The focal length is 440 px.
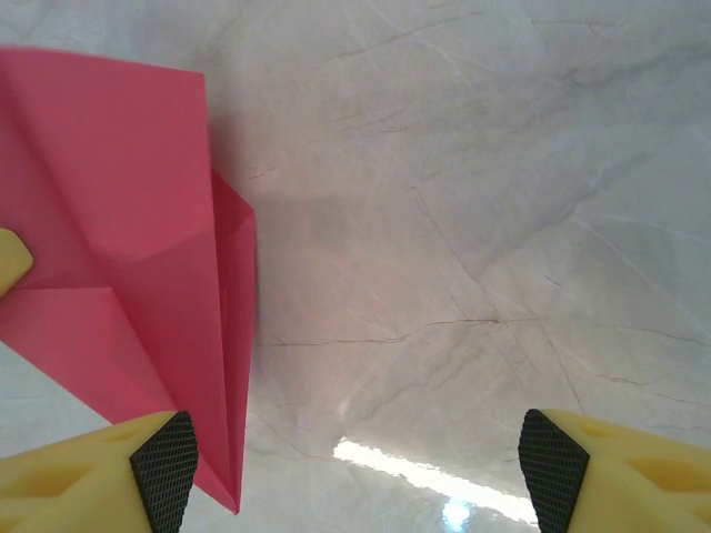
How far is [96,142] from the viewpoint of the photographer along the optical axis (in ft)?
0.51

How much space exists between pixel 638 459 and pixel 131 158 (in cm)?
16.7

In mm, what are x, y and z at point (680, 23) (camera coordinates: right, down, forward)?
(96, -71, 126)

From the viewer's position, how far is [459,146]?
159 millimetres

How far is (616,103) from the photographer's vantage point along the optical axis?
134 mm

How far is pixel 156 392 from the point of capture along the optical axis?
0.554ft

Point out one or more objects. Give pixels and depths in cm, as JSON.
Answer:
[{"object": "folded pink paper", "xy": [122, 222], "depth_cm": 15.9}, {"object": "pale desk", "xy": [500, 222], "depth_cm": 15.2}]

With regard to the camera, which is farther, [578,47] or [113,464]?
[578,47]

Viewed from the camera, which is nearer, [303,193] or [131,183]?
[131,183]

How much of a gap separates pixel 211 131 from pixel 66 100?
7.8 centimetres

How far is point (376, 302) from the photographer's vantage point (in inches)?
6.98

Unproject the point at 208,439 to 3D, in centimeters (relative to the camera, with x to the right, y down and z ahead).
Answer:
(-5.6, 6.7, 17.1)

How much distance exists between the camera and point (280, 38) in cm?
20.0

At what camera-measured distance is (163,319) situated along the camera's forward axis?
16.6 centimetres

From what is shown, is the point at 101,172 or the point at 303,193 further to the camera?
the point at 303,193

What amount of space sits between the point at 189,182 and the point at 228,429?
98 millimetres

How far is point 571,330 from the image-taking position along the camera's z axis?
0.463 ft

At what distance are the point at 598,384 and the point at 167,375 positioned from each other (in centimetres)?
15.3
